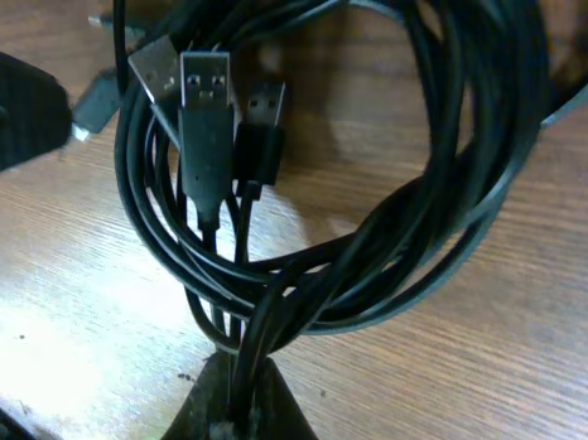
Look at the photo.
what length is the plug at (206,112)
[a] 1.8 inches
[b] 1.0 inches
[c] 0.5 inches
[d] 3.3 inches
[a] 1.8 inches
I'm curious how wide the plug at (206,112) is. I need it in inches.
0.5 inches
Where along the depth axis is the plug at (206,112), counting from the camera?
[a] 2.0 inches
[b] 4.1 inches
[b] 4.1 inches
